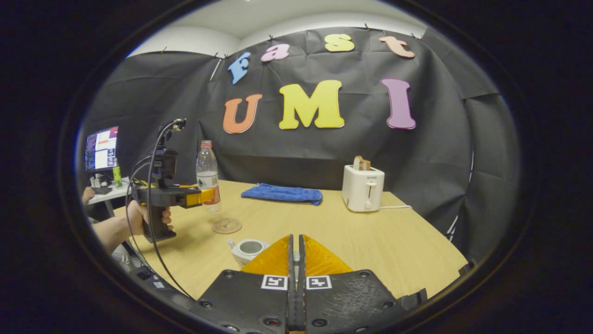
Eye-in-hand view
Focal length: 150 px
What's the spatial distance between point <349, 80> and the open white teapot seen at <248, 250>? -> 904 millimetres.
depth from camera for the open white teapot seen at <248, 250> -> 221 millimetres.
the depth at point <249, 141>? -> 876 millimetres.
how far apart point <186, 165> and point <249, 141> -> 612 millimetres.
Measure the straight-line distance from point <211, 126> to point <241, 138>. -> 339 millimetres.
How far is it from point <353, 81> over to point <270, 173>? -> 756 millimetres.
